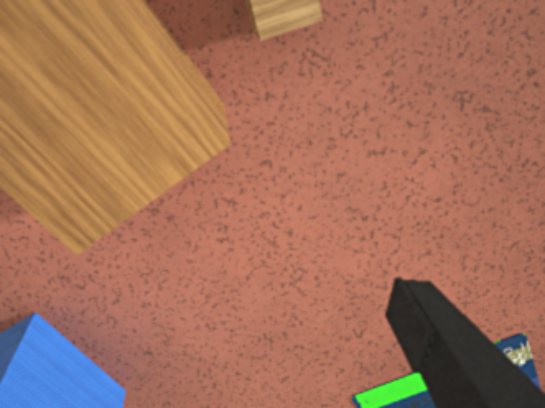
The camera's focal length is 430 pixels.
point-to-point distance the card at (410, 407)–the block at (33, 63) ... 0.230 m
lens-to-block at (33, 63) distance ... 0.094 m
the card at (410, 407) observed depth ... 0.232 m
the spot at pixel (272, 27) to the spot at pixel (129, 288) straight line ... 0.117 m
